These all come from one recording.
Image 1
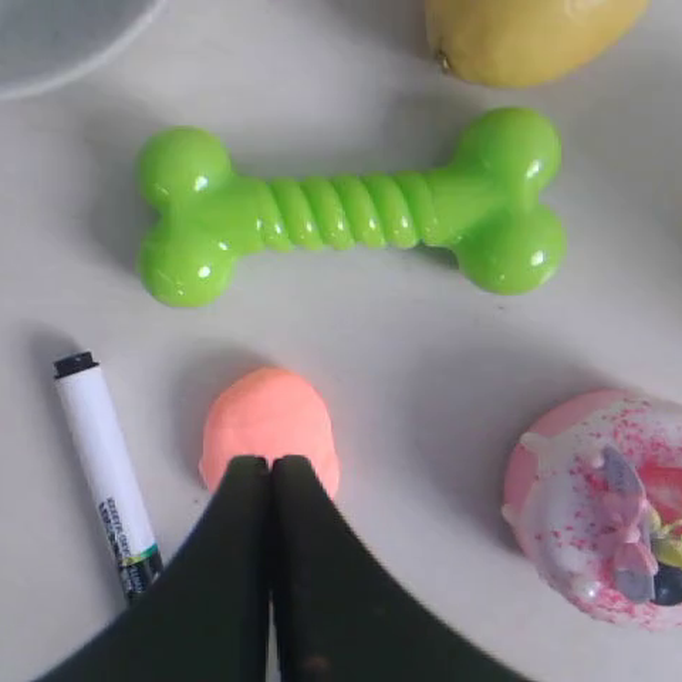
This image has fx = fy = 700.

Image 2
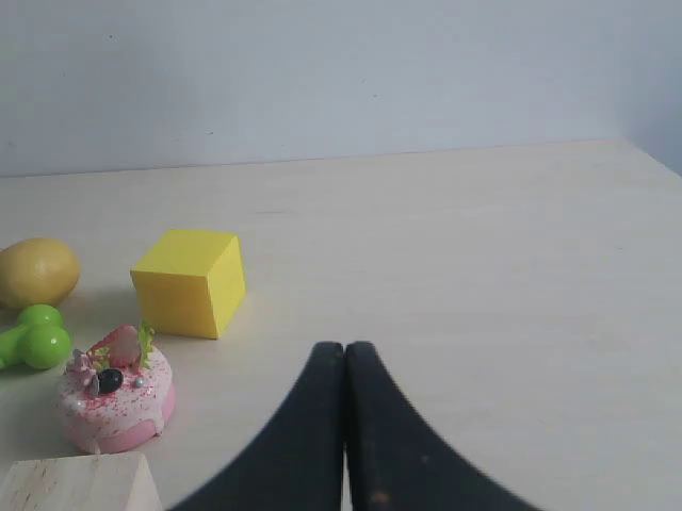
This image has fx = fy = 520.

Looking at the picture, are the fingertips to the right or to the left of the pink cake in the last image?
right
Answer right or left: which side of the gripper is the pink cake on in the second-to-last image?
right
